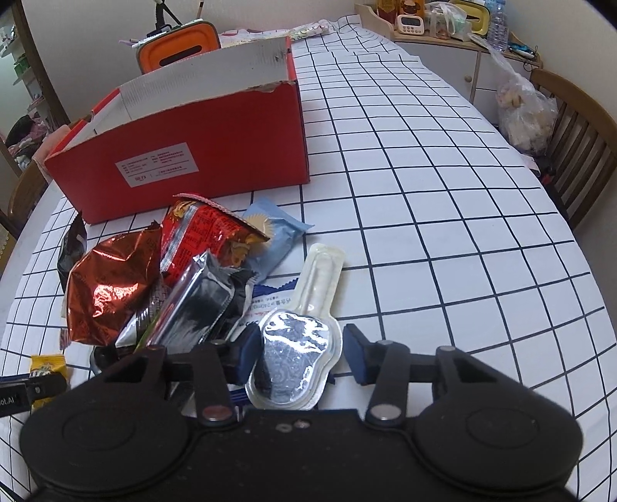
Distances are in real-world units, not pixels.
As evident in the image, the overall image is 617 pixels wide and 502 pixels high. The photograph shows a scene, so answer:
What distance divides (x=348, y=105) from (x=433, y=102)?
13.8 cm

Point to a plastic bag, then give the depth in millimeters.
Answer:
[524, 108], 559 millimeters

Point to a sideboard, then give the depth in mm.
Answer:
(443, 63), 616 mm

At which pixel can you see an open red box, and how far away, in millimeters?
(216, 135), 214 millimeters

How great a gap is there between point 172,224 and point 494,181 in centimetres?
31.5

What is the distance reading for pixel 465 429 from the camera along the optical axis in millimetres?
45

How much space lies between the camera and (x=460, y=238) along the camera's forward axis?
21.6 cm

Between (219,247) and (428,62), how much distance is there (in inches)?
32.32

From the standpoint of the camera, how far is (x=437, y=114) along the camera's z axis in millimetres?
336

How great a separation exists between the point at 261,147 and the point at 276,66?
210 mm

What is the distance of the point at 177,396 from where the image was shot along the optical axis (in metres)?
0.141

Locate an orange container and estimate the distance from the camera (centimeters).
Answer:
(177, 50), 46.5 centimeters

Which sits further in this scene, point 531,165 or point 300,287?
point 531,165

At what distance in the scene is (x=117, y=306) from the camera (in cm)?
14.9

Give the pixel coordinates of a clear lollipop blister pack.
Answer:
(297, 347)

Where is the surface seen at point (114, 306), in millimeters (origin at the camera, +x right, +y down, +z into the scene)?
(-116, 27, 148)

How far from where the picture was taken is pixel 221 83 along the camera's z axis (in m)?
0.354

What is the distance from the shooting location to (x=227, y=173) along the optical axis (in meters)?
0.252

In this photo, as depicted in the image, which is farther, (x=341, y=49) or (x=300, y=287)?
(x=341, y=49)

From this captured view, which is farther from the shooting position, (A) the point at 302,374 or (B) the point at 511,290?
(B) the point at 511,290

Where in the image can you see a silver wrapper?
(192, 304)

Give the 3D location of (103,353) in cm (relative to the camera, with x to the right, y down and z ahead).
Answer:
(-16.2, 7.4, 18.2)

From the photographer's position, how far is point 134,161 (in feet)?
0.734
